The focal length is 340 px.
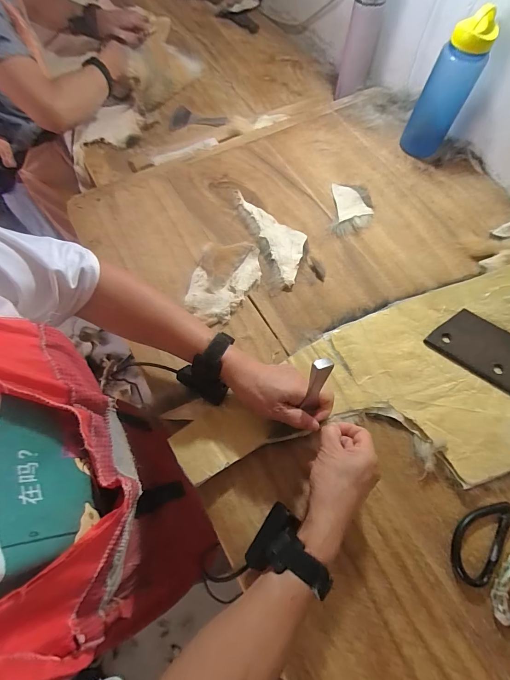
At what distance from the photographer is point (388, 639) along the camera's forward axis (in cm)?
37.8

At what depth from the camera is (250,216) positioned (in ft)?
2.050

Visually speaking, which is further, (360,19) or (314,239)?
(360,19)

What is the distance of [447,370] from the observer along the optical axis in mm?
509

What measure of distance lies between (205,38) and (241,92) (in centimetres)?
27.4

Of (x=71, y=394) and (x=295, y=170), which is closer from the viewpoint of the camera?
(x=71, y=394)

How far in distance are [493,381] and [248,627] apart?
1.505 ft

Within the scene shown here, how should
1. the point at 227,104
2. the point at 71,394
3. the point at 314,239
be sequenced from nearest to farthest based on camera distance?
the point at 71,394 < the point at 314,239 < the point at 227,104

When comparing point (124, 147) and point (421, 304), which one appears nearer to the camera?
point (421, 304)

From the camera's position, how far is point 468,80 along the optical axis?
0.595m

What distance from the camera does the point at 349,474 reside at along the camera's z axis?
14.17 inches

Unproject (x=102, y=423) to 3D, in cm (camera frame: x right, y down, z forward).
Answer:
(-14.7, 8.1, 32.6)

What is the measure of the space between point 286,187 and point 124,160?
369 mm

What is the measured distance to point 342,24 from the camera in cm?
83.6

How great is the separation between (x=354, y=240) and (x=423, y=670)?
1.977ft

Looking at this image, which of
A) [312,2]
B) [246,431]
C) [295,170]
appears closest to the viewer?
[246,431]

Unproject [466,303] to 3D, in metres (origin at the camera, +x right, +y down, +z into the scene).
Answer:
(0.349, -0.060, 0.555)

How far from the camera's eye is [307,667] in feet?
1.191

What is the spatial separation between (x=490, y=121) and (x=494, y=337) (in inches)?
17.75

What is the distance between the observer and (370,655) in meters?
0.371

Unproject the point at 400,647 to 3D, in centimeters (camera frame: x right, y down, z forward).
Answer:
(16.3, 34.3, 37.5)

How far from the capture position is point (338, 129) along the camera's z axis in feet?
2.454

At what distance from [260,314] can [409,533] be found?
36.6 centimetres
